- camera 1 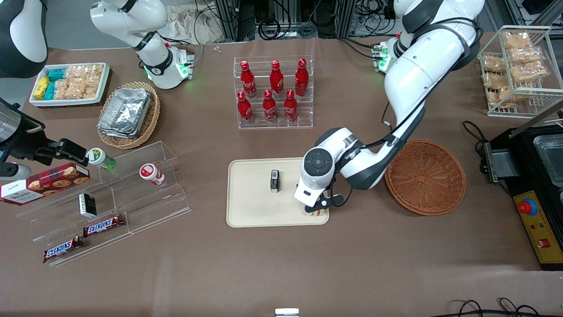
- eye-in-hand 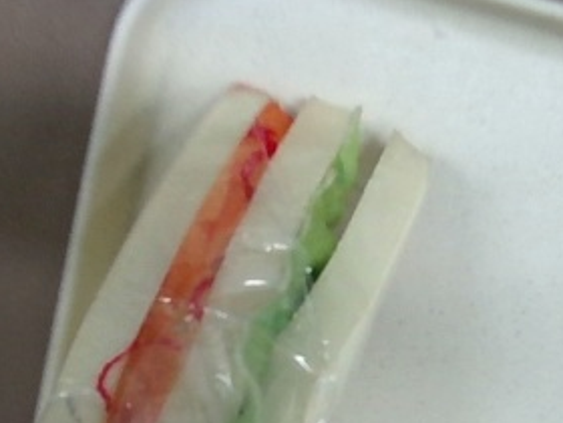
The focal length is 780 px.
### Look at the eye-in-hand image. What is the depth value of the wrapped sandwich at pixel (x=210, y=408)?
12.1 cm

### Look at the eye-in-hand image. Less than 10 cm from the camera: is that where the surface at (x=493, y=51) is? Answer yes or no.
No

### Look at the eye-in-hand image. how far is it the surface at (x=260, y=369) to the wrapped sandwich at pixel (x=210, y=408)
1.2 cm

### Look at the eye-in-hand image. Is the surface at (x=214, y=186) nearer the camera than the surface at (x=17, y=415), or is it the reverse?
The surface at (x=214, y=186)

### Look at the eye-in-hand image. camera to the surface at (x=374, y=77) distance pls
19.7 cm

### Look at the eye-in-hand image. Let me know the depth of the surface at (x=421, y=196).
18.0 cm

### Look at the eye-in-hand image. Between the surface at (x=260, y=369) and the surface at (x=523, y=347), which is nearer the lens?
The surface at (x=260, y=369)

